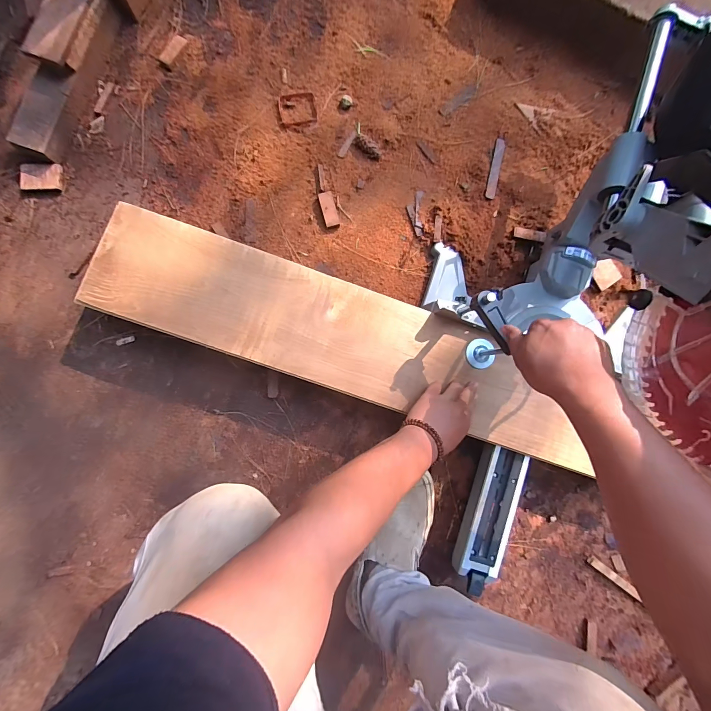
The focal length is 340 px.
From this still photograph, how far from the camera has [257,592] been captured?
0.717ft

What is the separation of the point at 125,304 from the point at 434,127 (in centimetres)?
68.2

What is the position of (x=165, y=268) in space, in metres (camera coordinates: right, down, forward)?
(-0.304, -0.139, 0.545)

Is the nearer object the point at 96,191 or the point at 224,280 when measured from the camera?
the point at 224,280

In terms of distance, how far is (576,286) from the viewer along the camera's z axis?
59.9 cm

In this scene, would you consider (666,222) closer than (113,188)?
Yes

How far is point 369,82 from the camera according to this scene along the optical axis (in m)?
0.719

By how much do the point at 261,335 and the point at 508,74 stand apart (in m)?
0.778

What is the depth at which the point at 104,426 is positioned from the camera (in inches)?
23.58

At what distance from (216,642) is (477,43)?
42.25 inches

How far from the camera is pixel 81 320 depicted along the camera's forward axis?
632 mm

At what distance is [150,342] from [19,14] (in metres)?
0.748

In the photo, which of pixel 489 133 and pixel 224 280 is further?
pixel 489 133

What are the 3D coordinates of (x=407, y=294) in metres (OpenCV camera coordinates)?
(0.101, -0.119, 0.667)

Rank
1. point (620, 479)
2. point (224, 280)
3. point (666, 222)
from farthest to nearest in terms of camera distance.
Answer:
point (224, 280) > point (666, 222) > point (620, 479)

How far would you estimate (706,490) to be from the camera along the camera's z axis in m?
0.255

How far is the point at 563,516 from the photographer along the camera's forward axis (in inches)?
25.95

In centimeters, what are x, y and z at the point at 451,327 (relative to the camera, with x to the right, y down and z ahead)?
(16.3, -4.7, 58.1)

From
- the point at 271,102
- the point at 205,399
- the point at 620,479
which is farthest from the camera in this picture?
the point at 271,102

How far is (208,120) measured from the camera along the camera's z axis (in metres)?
0.685

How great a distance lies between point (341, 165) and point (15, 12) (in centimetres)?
75.1

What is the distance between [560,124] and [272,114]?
0.613m

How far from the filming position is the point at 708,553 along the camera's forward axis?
22.9 centimetres
